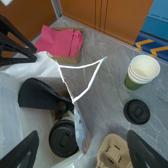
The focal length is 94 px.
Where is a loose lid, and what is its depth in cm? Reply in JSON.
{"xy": [137, 112], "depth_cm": 35.4}
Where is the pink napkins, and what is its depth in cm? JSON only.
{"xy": [58, 42], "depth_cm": 55.4}
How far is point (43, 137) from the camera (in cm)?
27.1
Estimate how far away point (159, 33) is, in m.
0.432
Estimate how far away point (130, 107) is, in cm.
36.0
